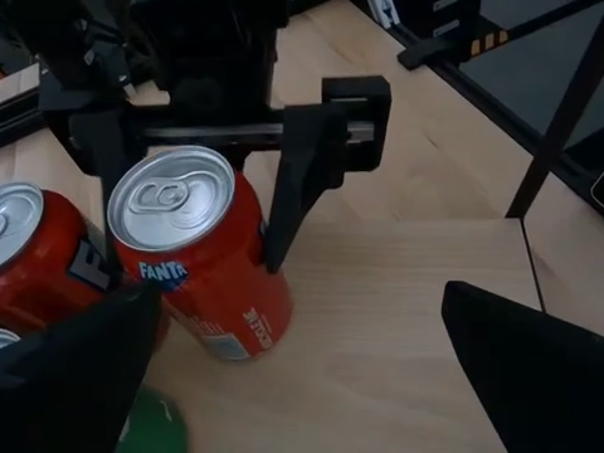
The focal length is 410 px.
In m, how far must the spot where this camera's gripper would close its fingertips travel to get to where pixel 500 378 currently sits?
0.047

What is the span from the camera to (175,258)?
15.1 cm

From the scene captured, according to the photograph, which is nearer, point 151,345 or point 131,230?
point 151,345

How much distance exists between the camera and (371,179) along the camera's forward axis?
35.9 centimetres

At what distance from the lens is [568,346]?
7.3 centimetres

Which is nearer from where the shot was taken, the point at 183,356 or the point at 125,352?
the point at 125,352

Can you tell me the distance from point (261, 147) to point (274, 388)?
136 mm

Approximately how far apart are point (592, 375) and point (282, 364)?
0.616 ft

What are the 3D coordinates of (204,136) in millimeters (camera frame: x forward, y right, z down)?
(216, -53, -48)

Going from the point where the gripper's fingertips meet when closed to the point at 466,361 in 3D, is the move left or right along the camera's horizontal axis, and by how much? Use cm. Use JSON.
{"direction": "right", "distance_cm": 3.8}

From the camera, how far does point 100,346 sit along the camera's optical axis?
7.2 centimetres

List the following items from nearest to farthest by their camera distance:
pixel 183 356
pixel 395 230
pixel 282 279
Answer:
1. pixel 282 279
2. pixel 183 356
3. pixel 395 230

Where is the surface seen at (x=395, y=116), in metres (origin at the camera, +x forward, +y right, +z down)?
(0.400, 0.089, -0.106)

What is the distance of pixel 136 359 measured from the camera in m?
0.088

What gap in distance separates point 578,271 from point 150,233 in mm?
275

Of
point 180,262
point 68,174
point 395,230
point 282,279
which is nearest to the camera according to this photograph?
point 180,262

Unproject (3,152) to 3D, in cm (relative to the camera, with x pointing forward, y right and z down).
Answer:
(49.7, -38.9, -9.6)

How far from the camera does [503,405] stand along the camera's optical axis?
0.288ft

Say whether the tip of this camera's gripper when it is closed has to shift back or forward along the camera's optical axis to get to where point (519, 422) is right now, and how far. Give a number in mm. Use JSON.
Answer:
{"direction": "back", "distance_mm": 26}

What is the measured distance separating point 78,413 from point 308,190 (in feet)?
0.470

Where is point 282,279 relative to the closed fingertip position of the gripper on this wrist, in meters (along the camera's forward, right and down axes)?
(0.101, -0.012, 0.008)

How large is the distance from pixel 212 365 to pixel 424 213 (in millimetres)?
198

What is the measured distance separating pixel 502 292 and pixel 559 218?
0.353ft

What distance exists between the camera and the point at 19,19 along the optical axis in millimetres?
412

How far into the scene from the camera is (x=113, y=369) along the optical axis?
7.8 centimetres

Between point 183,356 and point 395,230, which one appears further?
point 395,230

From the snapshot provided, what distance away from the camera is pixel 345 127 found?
201 millimetres
